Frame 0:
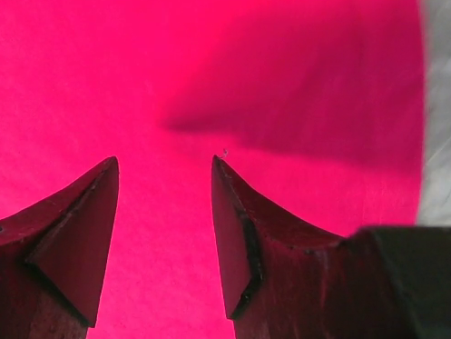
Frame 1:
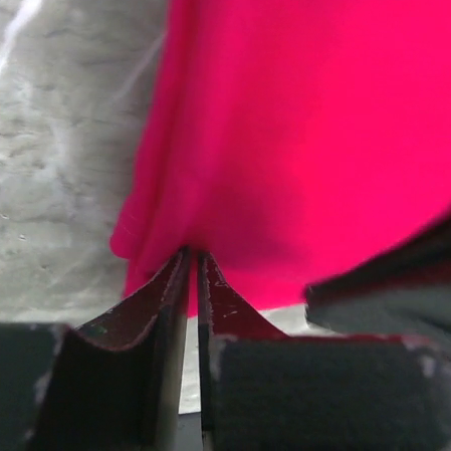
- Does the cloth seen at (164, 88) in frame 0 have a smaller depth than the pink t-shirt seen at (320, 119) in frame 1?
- no
